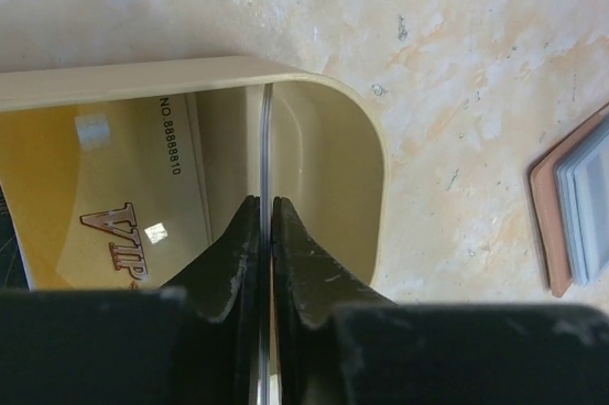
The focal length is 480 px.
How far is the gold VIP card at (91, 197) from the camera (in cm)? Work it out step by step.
True size ≈ 5.8 cm
Endpoints: (9, 206), (200, 187)
Size in pixels = √((200 − 9)² + (206 − 187)²) = 192 px
Distance from the camera = focal length × true size / size in pixels = 480 × 5.8 / 192 = 14.5 cm
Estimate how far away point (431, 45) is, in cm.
19.6
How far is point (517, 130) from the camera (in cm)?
23.7
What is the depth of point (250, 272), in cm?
9.8
